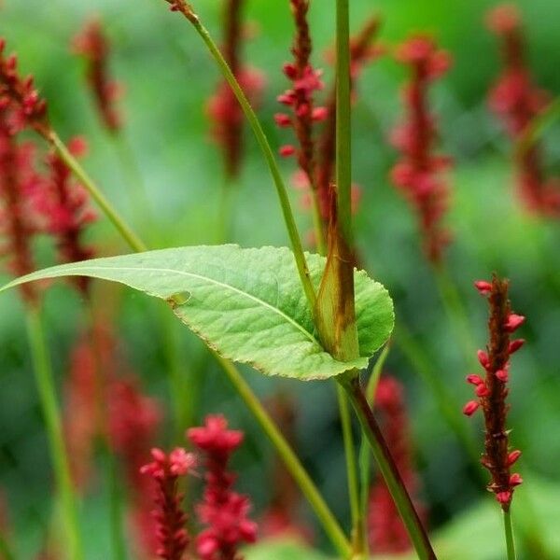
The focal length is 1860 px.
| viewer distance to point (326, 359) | 0.42 m. |
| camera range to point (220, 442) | 0.47 m. |
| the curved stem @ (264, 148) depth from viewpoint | 0.41 m. |
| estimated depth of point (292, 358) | 0.42 m. |
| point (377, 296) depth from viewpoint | 0.44 m. |
